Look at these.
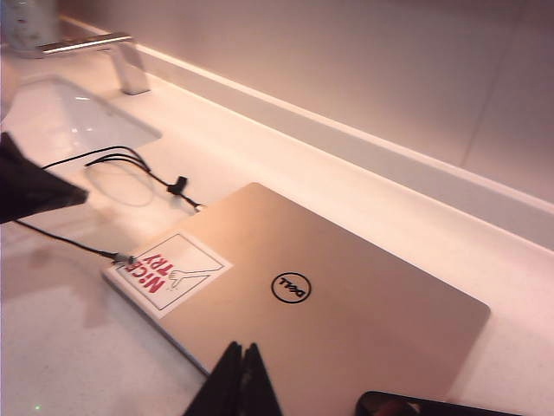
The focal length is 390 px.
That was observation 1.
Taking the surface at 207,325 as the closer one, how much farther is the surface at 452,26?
4.1 inches
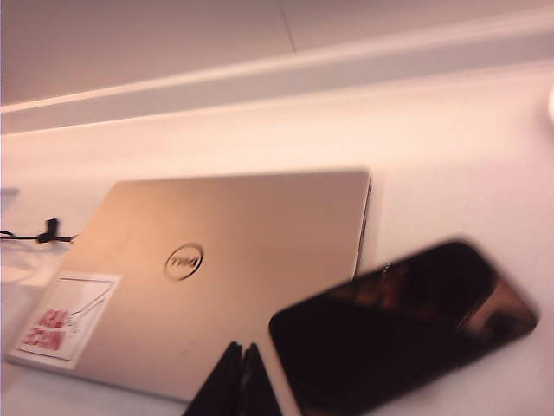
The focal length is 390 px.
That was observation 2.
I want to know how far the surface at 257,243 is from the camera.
13.8 inches
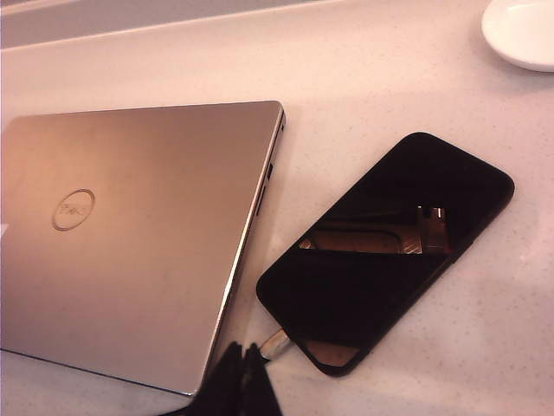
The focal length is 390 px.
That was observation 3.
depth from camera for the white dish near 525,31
12.0 inches
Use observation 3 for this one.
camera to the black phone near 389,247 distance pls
9.6 inches
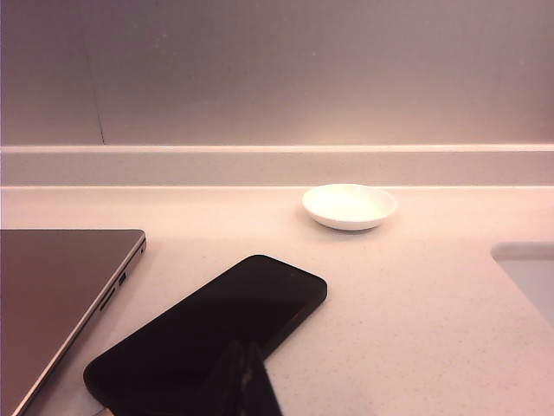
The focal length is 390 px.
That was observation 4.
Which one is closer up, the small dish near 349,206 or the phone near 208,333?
the phone
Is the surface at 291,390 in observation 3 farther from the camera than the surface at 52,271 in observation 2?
no
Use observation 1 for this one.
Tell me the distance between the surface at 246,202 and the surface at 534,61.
14.1 inches
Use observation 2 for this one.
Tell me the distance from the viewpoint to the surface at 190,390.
11.1 inches
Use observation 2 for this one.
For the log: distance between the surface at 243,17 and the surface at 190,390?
16.1 inches
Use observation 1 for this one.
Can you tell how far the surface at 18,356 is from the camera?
13.5 inches
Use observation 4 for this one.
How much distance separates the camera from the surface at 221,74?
19.0 inches
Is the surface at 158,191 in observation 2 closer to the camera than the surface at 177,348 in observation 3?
no
